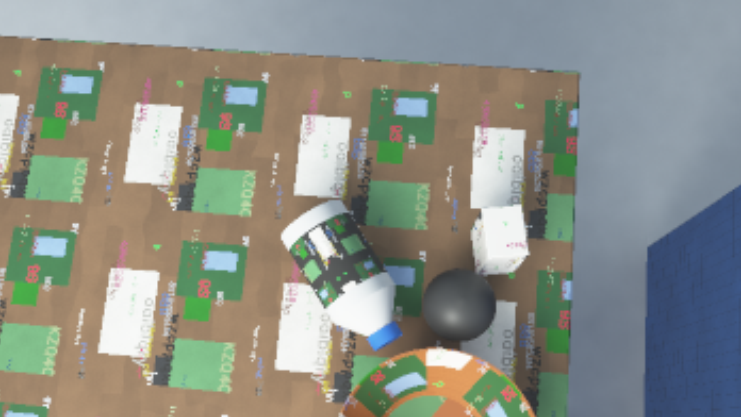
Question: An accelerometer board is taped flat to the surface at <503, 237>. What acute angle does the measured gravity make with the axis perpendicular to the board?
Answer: 0°

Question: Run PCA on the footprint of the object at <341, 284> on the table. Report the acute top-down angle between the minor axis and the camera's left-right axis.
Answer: 31°

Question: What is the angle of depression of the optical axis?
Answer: 75°

